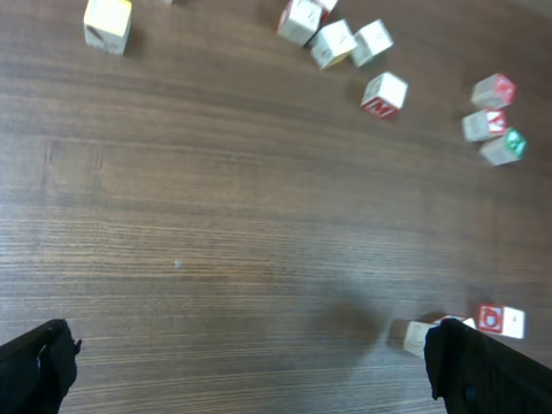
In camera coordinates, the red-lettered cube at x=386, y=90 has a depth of 38 centimeters.
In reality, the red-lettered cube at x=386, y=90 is 4 centimeters wide.
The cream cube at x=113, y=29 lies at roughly 29 centimeters from the camera.
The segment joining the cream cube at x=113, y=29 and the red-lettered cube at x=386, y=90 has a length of 26 centimeters.
